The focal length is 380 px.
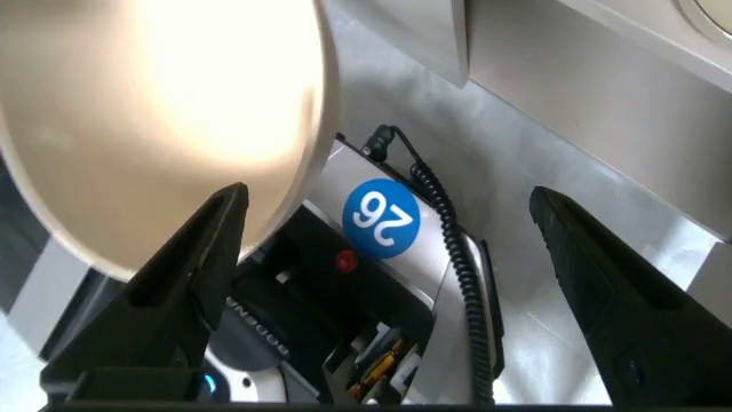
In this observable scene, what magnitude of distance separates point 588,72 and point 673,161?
151 millimetres

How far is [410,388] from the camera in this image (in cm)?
47.5

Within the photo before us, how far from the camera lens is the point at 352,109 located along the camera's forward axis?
72.1cm

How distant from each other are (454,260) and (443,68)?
0.262 meters

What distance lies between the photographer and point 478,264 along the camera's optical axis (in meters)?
0.442

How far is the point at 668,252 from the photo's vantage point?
563mm

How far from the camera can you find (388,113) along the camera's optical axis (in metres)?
0.698

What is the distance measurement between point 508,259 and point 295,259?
356mm

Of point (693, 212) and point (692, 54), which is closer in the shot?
point (692, 54)

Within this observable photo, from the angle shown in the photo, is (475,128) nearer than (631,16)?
No

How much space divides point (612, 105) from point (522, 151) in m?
0.161

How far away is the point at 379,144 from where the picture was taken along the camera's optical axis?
51.0 cm

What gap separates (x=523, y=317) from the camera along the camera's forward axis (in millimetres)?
634

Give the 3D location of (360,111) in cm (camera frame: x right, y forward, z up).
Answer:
(-0.7, 71.6, 17.7)

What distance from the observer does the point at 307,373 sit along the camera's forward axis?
1.012 feet

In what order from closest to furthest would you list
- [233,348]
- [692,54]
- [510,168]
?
1. [692,54]
2. [233,348]
3. [510,168]

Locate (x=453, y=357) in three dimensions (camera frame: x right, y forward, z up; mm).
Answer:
(108, 453, -185)

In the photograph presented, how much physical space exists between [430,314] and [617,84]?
373 millimetres

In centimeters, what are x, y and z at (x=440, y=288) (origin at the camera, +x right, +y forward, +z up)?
(9.2, 45.2, -10.1)

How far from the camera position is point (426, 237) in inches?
17.95

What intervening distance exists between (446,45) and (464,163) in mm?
278

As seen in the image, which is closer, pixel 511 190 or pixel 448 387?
pixel 448 387

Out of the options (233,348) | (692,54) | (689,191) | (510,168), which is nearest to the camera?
(692,54)
